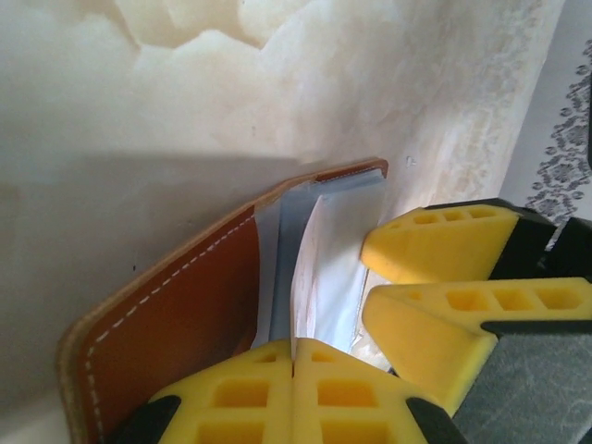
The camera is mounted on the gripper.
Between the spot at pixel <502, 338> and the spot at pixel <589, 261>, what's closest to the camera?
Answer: The spot at pixel <502, 338>
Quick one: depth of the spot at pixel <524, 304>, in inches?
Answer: Approx. 3.9 inches
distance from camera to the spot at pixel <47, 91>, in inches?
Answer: Approx. 2.4 inches
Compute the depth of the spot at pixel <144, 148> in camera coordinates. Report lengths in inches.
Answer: Approx. 3.0 inches
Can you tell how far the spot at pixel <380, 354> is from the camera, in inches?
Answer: Approx. 11.8 inches
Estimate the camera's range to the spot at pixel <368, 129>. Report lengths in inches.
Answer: Approx. 6.1 inches
